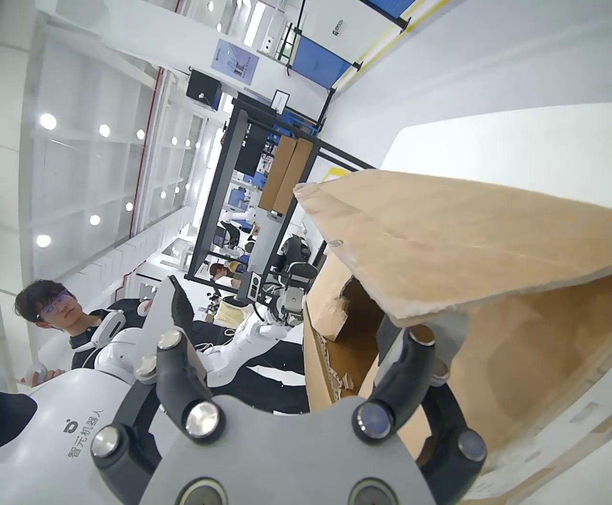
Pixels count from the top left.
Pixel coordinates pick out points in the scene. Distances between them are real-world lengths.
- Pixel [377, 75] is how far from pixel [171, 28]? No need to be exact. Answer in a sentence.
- The estimated distance from pixel [377, 75] to pixel [171, 28] is 11 ft.
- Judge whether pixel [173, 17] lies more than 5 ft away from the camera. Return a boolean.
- true
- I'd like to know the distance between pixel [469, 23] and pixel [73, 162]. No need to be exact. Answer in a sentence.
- The actual distance between pixel [469, 23] and pixel [73, 162] is close to 18 ft.
